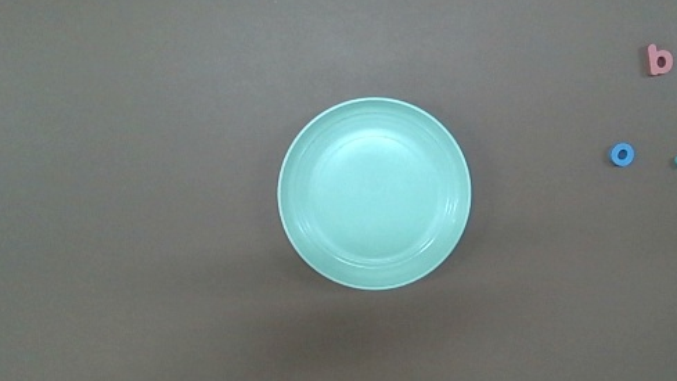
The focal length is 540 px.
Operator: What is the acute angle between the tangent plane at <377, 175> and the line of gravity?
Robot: ~89 degrees
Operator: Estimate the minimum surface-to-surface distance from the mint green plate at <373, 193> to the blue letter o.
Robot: ~159 mm
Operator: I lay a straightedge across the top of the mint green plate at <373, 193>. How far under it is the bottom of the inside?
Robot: ~21 mm
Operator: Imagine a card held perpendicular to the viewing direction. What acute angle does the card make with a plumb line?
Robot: ~84 degrees
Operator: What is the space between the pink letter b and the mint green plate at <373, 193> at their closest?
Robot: ~218 mm
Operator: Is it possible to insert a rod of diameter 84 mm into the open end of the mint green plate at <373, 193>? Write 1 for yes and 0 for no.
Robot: 1
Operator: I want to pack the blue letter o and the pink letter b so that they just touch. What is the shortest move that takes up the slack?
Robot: ~74 mm
